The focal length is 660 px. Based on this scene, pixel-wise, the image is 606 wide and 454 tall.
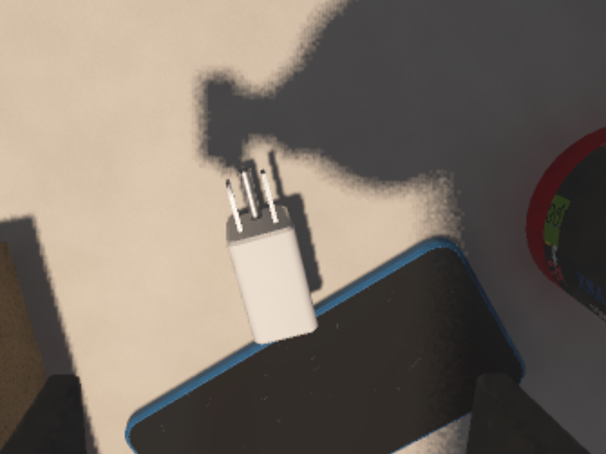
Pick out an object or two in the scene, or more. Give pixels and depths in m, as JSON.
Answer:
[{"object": "plug", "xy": [268, 266], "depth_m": 0.230}, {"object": "phone", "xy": [328, 393], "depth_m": 0.276}]

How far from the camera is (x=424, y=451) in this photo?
29.9 cm

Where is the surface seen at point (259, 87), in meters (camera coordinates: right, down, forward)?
(-0.016, -0.050, 0.248)

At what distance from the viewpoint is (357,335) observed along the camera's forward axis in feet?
0.888

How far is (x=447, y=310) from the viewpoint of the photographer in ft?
0.893

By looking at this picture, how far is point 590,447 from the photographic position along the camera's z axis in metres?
0.309

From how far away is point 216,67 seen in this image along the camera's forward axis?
0.801 ft

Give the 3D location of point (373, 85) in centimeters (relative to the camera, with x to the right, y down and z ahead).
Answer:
(2.4, -5.0, 25.3)

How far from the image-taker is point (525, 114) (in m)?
0.263

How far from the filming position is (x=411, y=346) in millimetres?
275

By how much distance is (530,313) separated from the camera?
11.28 inches
